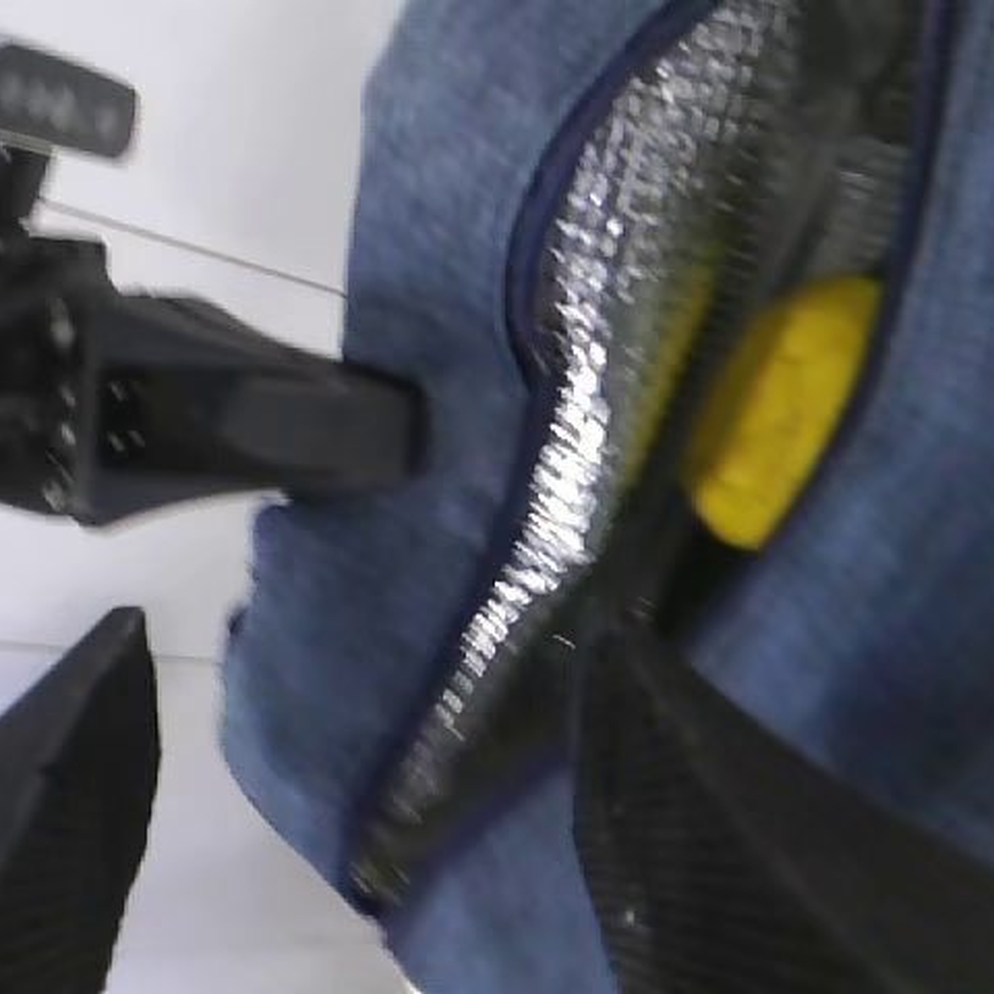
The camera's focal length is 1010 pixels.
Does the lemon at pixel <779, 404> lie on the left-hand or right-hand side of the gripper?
Right, as far as I can tell.

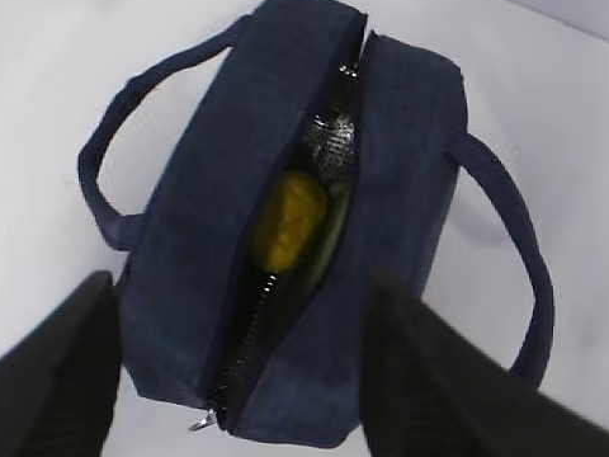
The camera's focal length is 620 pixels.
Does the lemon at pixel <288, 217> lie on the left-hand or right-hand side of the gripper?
Right, as far as I can tell.

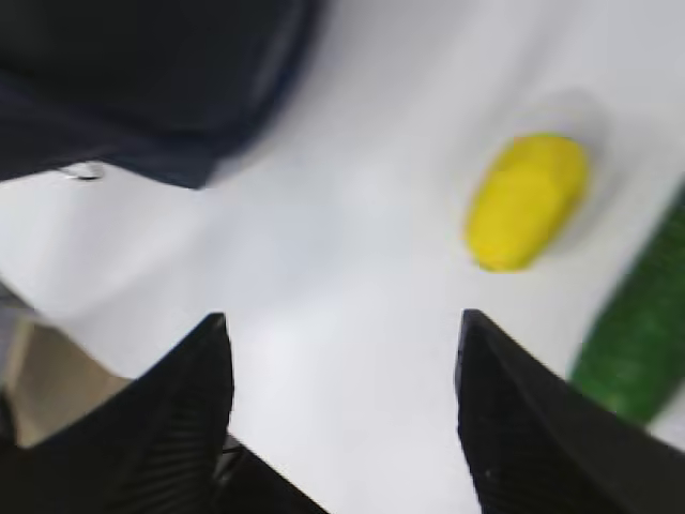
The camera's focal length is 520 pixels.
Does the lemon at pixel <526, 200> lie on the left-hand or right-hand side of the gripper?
Right, as far as I can tell.

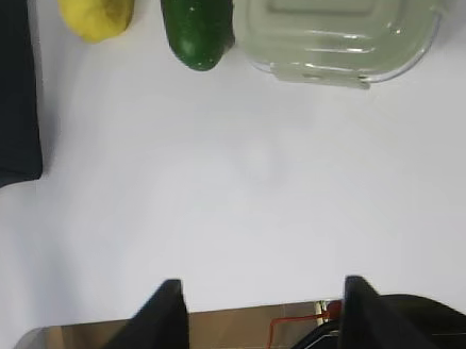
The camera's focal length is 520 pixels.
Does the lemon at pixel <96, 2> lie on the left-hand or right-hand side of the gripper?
Left, as far as I can tell.

